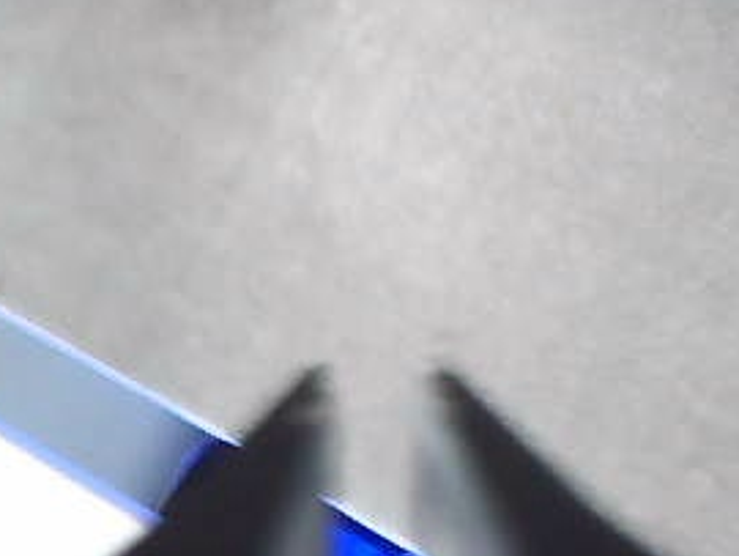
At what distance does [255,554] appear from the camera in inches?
3.58

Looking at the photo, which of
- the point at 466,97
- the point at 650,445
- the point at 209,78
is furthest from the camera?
the point at 209,78

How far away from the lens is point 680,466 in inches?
15.12

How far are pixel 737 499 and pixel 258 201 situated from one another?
0.19m

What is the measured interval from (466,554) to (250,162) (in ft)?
1.16

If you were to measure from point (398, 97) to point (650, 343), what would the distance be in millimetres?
122

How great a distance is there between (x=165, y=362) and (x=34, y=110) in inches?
4.65

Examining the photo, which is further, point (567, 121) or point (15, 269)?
point (15, 269)

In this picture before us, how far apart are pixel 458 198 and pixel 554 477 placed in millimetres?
319

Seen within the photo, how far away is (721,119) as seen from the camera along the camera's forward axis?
1.294 feet

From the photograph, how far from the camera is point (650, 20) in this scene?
1.334 feet

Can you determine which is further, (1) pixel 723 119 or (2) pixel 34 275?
(2) pixel 34 275

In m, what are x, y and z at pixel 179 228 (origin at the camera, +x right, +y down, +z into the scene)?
(-0.070, -0.018, 0.454)

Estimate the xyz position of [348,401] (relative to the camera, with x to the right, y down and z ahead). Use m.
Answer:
(-0.007, 0.041, 0.422)

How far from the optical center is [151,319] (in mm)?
452

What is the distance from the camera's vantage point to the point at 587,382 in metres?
0.40

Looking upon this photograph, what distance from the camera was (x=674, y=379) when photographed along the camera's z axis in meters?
0.39

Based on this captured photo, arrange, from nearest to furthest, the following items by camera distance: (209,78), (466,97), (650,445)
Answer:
(650,445)
(466,97)
(209,78)

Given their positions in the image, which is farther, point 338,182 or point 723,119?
point 338,182

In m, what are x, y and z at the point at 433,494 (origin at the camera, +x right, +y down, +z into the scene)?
(0.006, 0.020, 0.116)

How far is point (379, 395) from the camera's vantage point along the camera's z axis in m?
0.42

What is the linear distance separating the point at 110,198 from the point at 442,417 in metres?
0.36

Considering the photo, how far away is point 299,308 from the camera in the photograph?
43.3 centimetres
